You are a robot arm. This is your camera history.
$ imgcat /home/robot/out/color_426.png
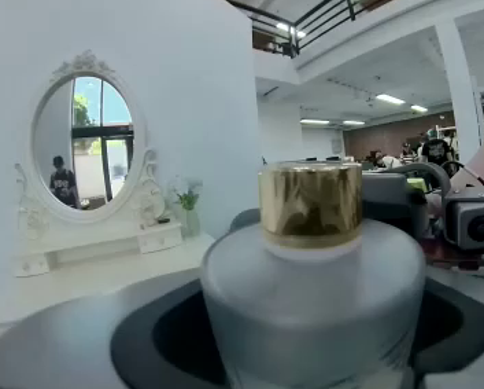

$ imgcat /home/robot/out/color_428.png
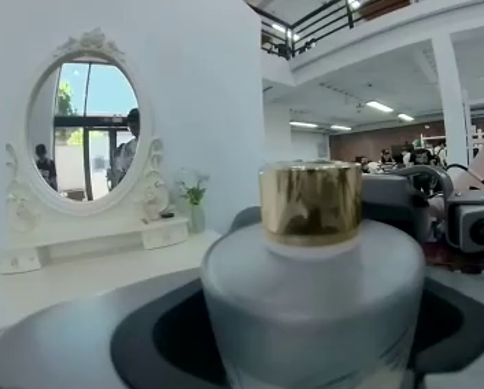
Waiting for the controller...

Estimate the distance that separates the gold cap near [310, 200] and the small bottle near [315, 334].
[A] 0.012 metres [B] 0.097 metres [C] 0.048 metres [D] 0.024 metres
C
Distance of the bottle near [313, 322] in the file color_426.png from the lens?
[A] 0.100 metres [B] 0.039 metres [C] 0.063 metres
C
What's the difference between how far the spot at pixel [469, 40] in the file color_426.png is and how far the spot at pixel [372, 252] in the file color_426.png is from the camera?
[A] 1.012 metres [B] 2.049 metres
A
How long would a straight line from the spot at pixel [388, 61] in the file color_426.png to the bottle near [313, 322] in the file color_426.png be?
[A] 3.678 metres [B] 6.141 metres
A
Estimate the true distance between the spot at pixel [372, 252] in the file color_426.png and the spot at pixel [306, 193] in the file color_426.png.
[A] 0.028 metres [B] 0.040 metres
B
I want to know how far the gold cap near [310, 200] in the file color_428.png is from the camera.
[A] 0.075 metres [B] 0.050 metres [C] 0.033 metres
A
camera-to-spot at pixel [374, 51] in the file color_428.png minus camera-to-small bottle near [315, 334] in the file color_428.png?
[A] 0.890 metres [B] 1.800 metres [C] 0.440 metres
B
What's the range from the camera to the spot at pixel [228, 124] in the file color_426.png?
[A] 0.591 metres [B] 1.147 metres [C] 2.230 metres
B
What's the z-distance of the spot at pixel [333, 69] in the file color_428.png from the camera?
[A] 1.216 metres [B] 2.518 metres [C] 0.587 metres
B
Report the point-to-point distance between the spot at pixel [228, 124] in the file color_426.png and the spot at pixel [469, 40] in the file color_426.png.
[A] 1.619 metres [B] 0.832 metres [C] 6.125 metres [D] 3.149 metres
D
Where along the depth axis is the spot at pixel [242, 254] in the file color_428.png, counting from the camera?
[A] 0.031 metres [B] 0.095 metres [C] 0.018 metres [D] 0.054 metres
B
